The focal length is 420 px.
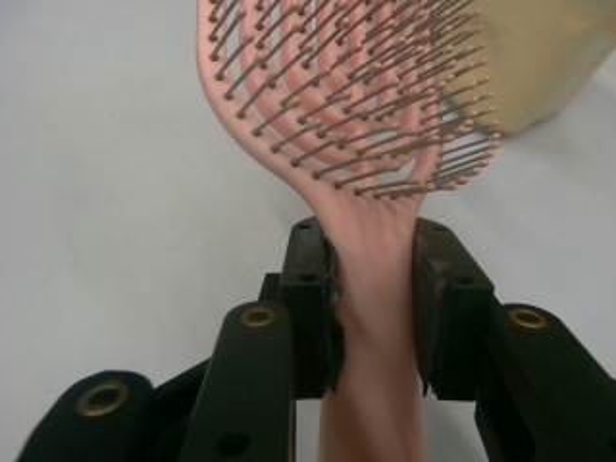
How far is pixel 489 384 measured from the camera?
0.231ft

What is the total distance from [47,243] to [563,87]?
26.4cm

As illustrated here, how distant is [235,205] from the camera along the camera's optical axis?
201mm

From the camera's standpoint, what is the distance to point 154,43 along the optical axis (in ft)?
0.832

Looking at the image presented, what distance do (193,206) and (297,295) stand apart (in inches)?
5.36

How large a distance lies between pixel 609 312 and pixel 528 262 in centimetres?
4.3

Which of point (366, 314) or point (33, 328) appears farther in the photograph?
point (33, 328)

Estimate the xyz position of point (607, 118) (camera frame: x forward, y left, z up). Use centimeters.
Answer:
(26.9, -20.0, 7.5)

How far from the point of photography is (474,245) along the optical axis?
0.669ft

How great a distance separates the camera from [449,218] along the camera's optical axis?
211 millimetres

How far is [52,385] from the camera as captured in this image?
153 millimetres

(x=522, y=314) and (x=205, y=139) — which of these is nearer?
(x=522, y=314)

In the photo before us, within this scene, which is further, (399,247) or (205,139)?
(205,139)

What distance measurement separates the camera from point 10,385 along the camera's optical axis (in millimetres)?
152

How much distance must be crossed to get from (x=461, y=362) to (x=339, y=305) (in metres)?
0.025

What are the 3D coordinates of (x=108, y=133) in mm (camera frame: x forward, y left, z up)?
(214, 100, 49)

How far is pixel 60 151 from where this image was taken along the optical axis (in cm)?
20.6
